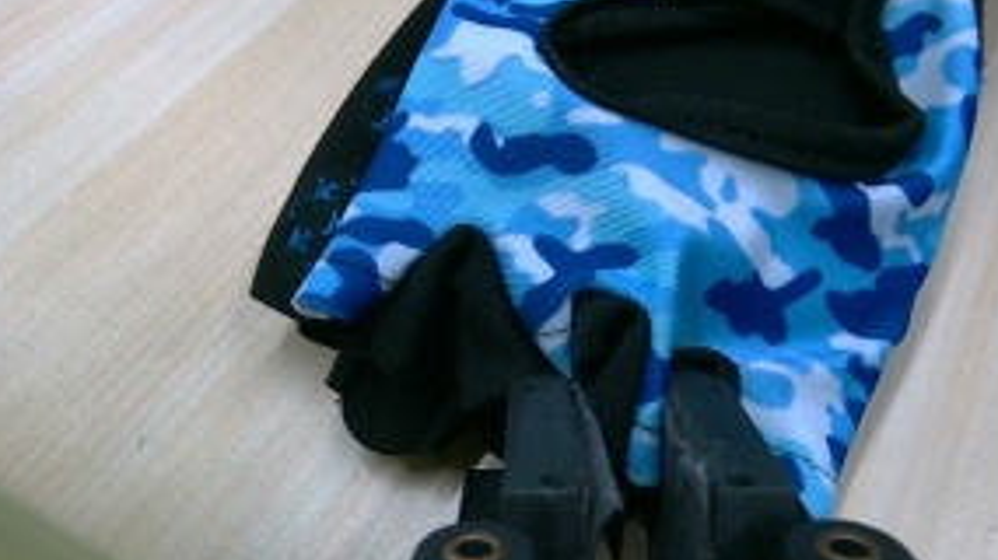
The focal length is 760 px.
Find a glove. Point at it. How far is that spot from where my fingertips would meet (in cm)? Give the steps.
Where the fingertips would meet: at (618, 425), depth ≈ 11.4 cm
Glove: at (660, 180), depth ≈ 9.3 cm
Ahead = object depth - fingertip depth = 9.3 - 11.4 = -2.1 cm
Right of the fingertips ≈ 0.3 cm
Down from the fingertips ≈ -3.1 cm
Distance = √(ahead² + right² + down²) = √((-2.1)² + 0.3² + (-3.1)²) = 3.8 cm
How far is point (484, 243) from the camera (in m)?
0.093
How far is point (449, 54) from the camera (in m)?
0.095
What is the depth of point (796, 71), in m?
0.105
